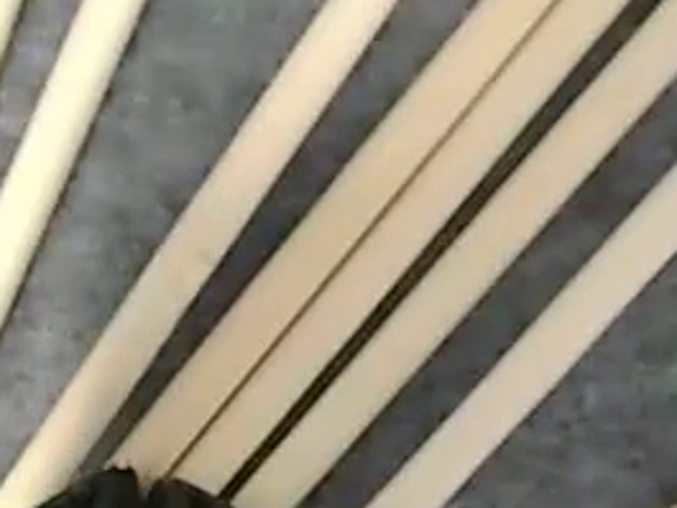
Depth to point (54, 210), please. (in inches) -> about 5.0 inches
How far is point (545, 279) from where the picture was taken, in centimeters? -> about 12.9 centimeters
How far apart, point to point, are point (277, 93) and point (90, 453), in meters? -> about 0.047 meters
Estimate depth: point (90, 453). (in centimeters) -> about 13.1 centimeters
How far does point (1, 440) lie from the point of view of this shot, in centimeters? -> about 13.0 centimeters
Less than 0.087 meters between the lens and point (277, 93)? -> no
